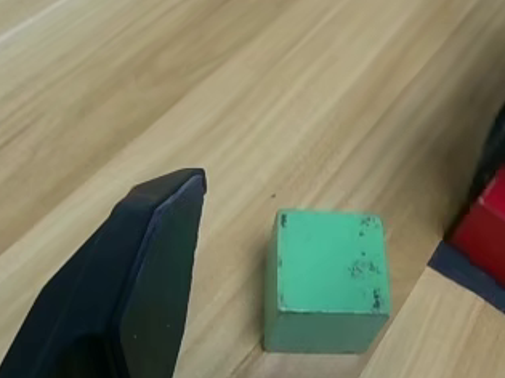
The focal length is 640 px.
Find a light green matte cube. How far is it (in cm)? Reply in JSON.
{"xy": [329, 292], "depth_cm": 21.6}
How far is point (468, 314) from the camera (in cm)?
26.6
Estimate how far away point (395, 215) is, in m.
0.290
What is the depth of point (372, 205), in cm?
29.0
